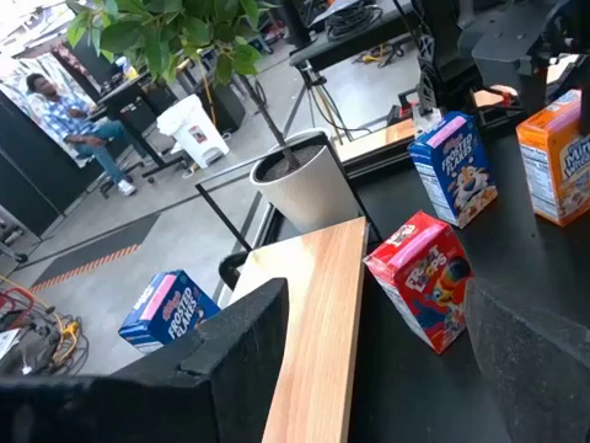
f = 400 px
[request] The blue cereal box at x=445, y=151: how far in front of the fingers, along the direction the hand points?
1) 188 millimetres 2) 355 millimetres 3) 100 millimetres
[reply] 2
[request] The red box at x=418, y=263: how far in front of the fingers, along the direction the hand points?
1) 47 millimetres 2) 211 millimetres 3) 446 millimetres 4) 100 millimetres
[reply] 2
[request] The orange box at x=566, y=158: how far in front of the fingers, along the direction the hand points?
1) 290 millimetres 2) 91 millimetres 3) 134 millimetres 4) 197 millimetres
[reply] 1
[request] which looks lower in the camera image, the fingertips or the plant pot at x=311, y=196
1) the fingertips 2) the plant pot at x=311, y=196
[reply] 1
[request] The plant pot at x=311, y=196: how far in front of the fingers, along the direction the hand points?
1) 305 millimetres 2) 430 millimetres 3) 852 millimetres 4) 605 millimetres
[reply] 2
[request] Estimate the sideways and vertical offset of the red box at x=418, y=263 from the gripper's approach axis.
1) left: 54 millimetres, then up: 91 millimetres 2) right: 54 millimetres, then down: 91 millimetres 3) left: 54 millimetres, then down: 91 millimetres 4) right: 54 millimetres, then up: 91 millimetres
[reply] 2
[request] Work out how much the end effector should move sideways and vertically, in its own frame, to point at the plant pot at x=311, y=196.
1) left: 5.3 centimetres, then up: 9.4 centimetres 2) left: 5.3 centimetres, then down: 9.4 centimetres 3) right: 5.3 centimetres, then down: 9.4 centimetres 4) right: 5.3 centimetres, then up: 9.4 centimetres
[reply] 2
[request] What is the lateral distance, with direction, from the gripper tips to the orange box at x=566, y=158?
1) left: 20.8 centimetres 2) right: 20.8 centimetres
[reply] 2
